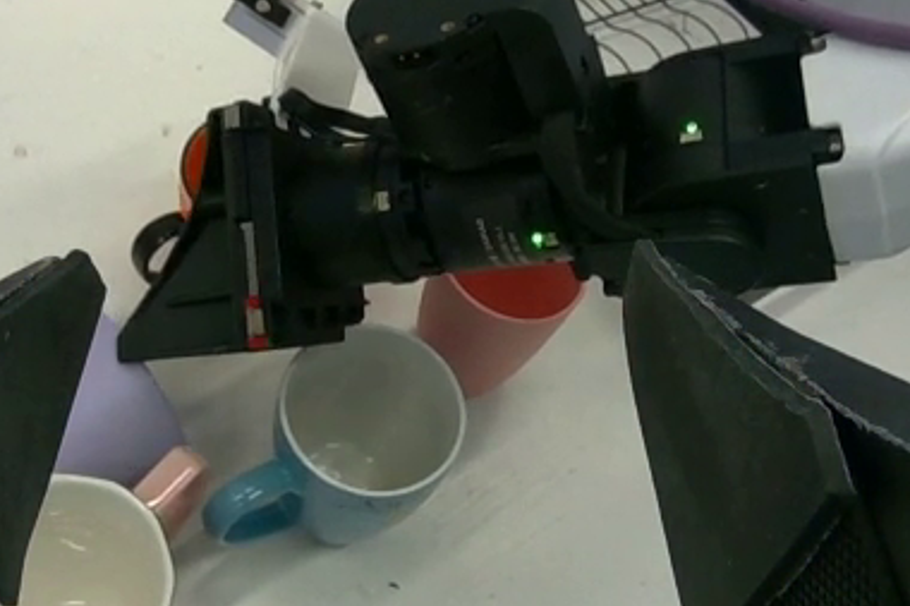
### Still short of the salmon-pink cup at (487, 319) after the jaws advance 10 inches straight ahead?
No.

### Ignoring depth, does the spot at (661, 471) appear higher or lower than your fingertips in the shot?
Lower.

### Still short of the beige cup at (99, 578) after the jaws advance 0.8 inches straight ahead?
Yes.

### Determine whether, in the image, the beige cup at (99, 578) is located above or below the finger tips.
Below.

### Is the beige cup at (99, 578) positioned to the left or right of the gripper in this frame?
Left.

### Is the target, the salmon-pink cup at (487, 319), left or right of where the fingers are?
Right.

